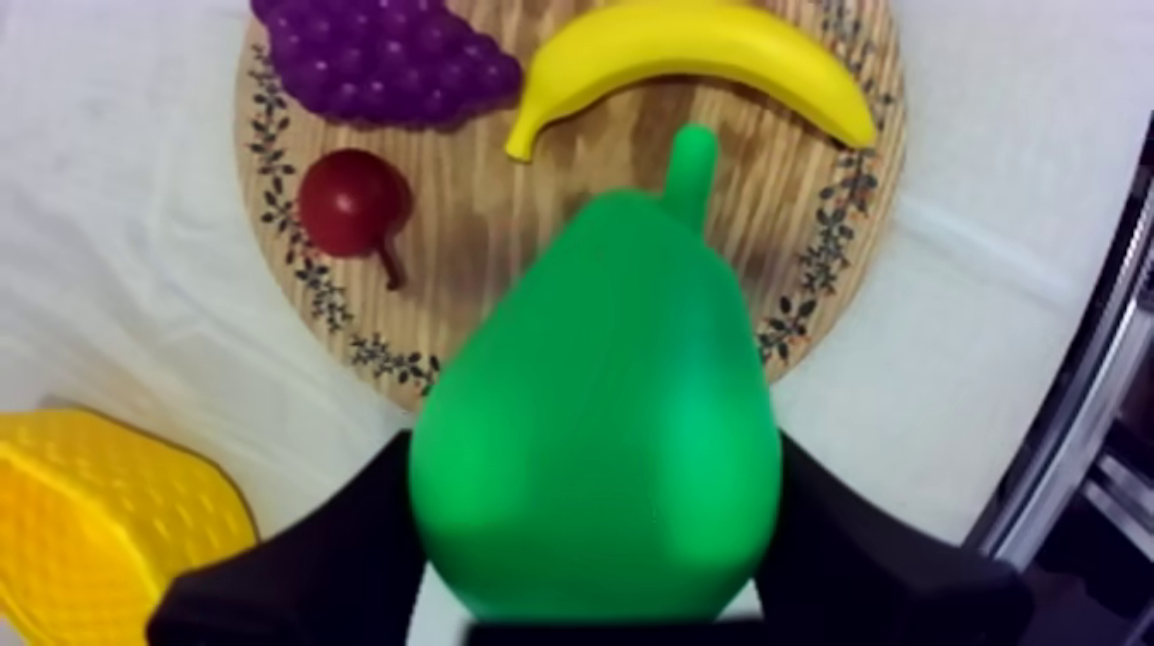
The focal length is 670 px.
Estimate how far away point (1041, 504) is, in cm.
31.5
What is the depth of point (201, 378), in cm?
37.8
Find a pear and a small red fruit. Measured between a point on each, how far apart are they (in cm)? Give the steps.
Pear: at (593, 413), depth ≈ 9.8 cm
Small red fruit: at (352, 198), depth ≈ 28.7 cm
Gap in the image plane ≈ 12.6 cm
Depth gap = 28.7 - 9.8 = 18.9 cm
Total distance = √(gap in the image plane² + depth gap²) = √(12.6² + 18.9²) = 22.7 cm
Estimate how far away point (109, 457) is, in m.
0.331
